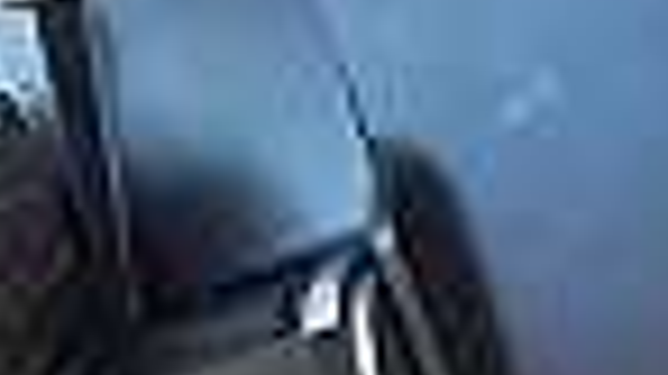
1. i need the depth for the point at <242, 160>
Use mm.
502 mm
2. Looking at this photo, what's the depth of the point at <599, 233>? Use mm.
387 mm
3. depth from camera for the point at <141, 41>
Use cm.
54.9 cm
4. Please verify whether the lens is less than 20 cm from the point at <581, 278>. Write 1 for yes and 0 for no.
0
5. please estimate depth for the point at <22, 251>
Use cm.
39.5 cm
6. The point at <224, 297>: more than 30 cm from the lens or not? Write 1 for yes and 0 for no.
1
